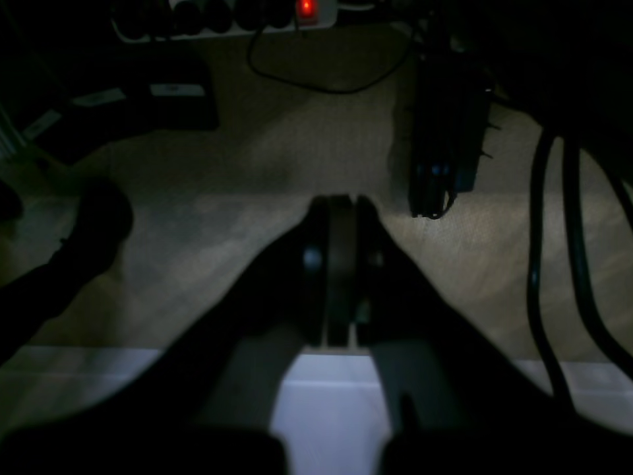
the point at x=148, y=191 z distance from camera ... 31.1 inches
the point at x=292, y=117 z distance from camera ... 26.0 inches
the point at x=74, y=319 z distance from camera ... 42.9 inches
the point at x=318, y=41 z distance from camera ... 22.8 inches
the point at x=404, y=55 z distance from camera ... 22.8 inches
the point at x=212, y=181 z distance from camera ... 29.8 inches
